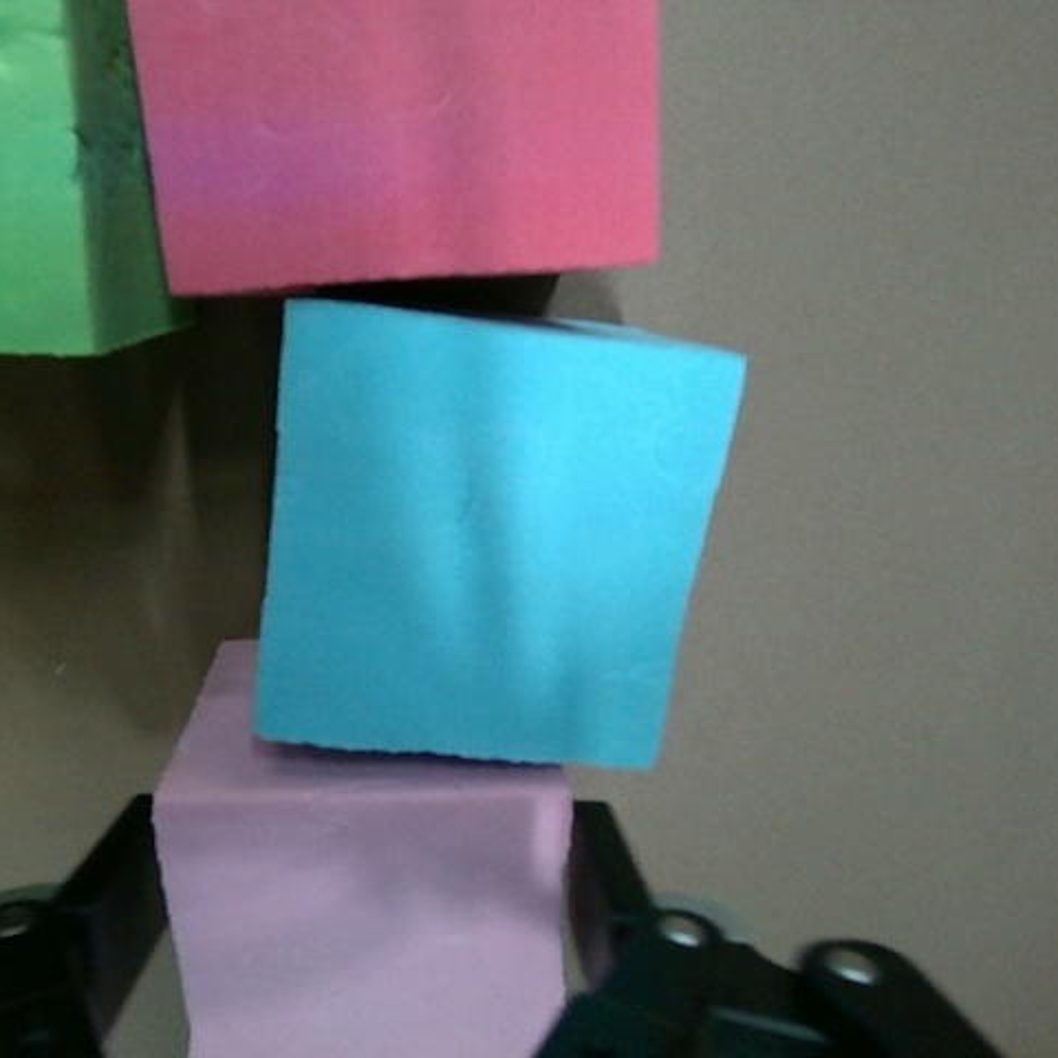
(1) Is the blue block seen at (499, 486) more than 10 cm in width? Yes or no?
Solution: no
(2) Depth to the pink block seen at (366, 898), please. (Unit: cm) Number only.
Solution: 13.4
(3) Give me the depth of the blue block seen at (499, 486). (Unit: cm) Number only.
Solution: 11.1
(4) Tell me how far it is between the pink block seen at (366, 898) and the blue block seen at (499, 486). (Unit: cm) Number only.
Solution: 7.0
